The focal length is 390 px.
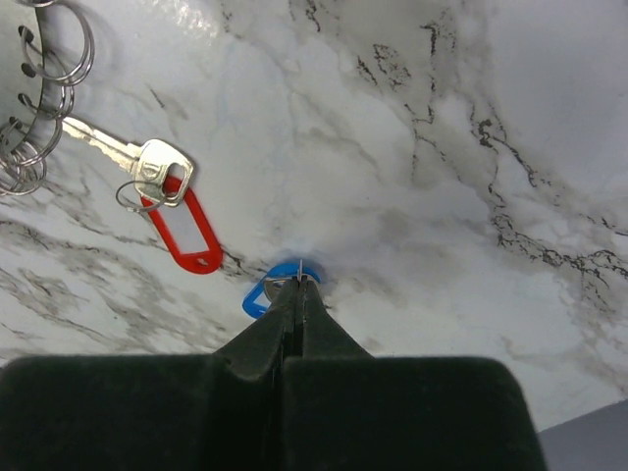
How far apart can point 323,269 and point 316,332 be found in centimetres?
7.2

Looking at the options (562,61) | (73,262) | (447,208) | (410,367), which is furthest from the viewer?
(73,262)

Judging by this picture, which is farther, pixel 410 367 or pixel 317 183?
pixel 317 183

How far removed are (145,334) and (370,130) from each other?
0.561 ft

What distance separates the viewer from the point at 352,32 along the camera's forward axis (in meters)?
0.106

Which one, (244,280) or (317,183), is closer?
(317,183)

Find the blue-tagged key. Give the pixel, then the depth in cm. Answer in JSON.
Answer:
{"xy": [257, 299], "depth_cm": 18.0}

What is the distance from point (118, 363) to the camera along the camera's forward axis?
34 millimetres

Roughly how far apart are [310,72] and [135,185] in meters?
0.081

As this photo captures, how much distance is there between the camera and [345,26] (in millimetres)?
106

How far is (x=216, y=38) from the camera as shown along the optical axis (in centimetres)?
11.2

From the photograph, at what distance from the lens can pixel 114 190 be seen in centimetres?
15.4

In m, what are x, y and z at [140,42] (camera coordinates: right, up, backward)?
(-0.053, 0.059, -0.116)

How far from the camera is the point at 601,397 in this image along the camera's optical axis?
0.639 feet

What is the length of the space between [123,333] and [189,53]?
16.7 centimetres

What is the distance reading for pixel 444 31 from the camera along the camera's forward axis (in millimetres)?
103

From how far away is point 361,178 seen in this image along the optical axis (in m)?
0.135

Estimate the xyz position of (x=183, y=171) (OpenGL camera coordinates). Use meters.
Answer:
(-0.049, 0.025, -0.142)

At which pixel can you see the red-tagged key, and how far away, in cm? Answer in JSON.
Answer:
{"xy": [182, 226], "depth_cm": 15.8}
